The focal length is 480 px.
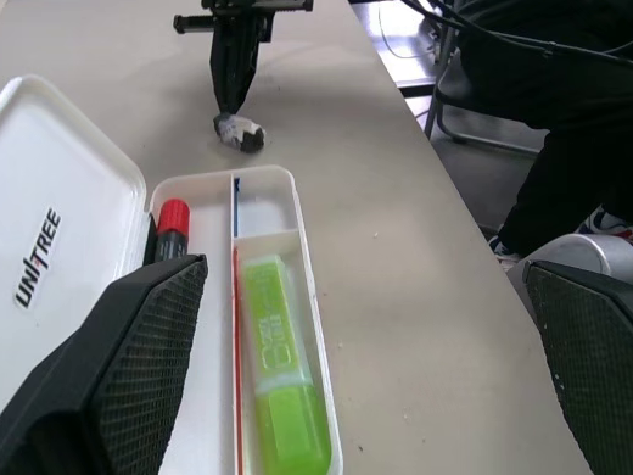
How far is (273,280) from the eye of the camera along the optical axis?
24.1cm

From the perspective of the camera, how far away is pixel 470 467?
0.183 meters

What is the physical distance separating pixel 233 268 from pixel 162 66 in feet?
0.893

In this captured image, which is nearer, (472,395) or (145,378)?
(145,378)

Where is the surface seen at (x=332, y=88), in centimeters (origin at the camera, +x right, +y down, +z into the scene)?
(1.4, -12.4, 40.1)

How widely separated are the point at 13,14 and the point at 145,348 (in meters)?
0.648

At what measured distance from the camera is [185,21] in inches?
14.17

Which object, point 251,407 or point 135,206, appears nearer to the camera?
point 251,407

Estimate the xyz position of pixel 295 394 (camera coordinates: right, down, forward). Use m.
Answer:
(-0.009, 0.063, 0.194)

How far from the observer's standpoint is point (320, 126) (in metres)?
0.362

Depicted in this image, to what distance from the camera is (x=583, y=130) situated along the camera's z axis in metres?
0.853

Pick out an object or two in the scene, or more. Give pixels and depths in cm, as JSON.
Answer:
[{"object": "green highlighter", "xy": [281, 373], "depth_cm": 20.1}]

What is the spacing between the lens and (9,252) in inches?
7.52

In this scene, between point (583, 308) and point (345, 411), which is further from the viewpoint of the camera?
point (345, 411)

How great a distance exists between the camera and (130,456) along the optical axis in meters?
0.067

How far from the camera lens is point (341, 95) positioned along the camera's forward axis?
392 millimetres

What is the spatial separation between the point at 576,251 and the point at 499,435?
28.6cm

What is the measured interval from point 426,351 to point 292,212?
11.8 cm
